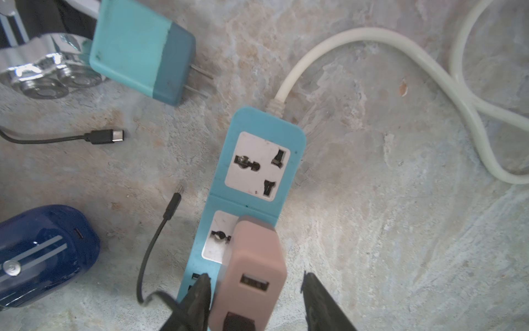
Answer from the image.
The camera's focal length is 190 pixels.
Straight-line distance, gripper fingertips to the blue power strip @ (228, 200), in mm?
Close to 48 millimeters.
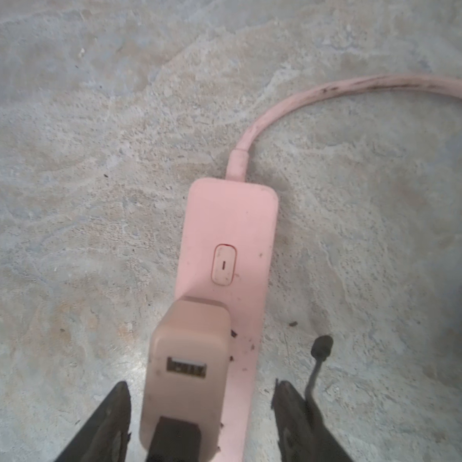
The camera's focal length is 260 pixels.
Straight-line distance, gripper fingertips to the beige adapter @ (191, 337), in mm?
Close to 28 millimeters.
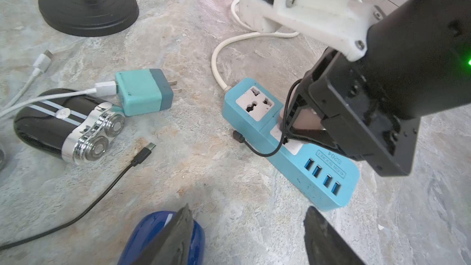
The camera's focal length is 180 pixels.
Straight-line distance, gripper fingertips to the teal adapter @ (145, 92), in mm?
Close to 154 millimeters.
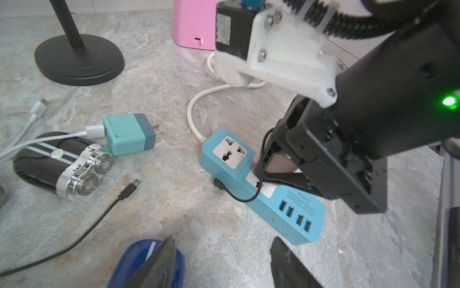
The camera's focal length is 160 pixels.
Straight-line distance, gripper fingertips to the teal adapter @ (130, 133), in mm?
Close to 155 millimeters.
